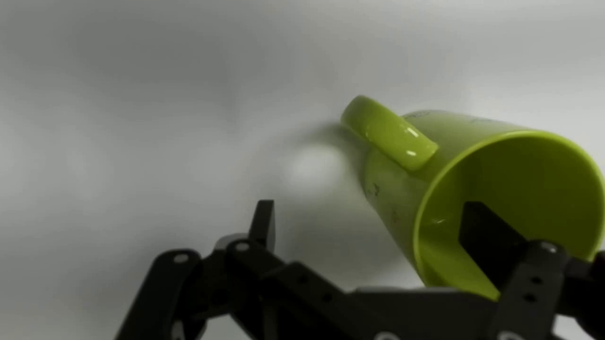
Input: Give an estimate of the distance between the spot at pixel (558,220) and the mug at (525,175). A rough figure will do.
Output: 3 cm
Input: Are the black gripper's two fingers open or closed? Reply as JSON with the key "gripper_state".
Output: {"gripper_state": "open"}
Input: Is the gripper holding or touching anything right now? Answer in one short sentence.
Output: It isn't clearly gripping anything, though its right finger reaches over the opening of the green mug.
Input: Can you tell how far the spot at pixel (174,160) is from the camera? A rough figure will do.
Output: 22 cm
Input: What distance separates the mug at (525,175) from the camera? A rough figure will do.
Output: 19 cm
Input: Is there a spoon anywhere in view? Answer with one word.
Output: No
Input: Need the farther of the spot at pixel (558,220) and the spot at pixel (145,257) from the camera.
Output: the spot at pixel (145,257)
